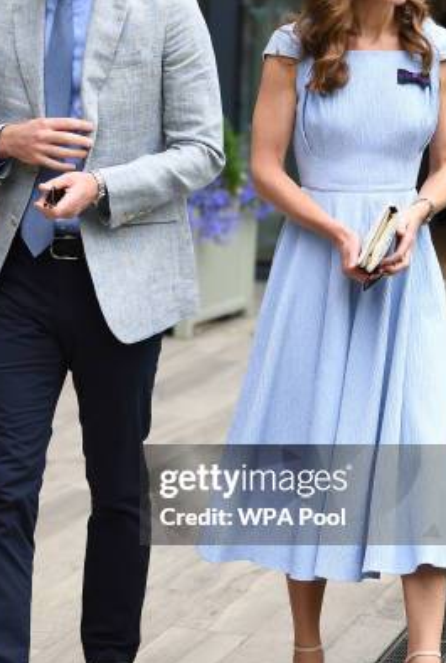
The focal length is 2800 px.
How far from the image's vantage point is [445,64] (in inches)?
234

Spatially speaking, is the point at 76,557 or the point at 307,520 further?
the point at 76,557

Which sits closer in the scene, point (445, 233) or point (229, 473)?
point (229, 473)

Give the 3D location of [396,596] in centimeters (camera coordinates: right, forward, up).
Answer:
(48, 779, -74)

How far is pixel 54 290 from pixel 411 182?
2.64 ft

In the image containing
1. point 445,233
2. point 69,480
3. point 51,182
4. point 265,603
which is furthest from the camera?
point 445,233

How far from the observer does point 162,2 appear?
5.80m

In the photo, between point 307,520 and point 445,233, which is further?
point 445,233

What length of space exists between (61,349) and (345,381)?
0.60 m

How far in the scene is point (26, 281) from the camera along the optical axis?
5780mm

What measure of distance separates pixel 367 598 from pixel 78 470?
7.27 feet

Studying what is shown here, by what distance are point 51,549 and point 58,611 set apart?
2.96 feet

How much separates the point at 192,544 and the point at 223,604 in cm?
95

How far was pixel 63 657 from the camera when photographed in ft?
22.5

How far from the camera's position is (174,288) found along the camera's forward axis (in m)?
5.92

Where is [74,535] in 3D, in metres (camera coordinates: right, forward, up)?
(-0.45, 8.52, -0.62)

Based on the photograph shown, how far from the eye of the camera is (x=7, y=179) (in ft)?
19.0

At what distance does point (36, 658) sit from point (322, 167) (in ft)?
5.26

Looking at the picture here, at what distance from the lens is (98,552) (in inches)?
239

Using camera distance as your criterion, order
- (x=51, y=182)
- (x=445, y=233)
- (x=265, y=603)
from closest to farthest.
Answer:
(x=51, y=182) < (x=265, y=603) < (x=445, y=233)

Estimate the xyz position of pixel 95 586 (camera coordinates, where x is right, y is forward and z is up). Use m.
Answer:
(-0.28, 6.11, -0.56)

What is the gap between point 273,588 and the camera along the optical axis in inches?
310

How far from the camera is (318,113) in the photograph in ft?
19.3
